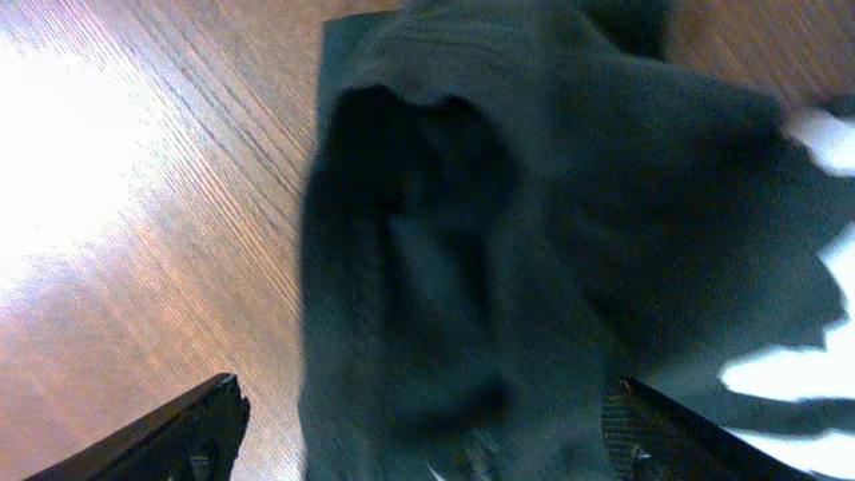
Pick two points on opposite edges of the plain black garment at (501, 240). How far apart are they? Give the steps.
Real size: about 21.9 cm
Endpoints: (302, 240), (828, 240)
Size in pixels = 828 - 302 = 526 px
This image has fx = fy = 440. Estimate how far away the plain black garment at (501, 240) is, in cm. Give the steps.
Depth = focal length * real size / size in pixels = 440 * 21.9 / 526 = 18.3 cm
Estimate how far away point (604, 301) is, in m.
0.19
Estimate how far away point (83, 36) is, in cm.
20.7
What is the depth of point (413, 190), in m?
0.19
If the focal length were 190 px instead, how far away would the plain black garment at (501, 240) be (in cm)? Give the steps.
Depth = focal length * real size / size in pixels = 190 * 21.9 / 526 = 7.9 cm
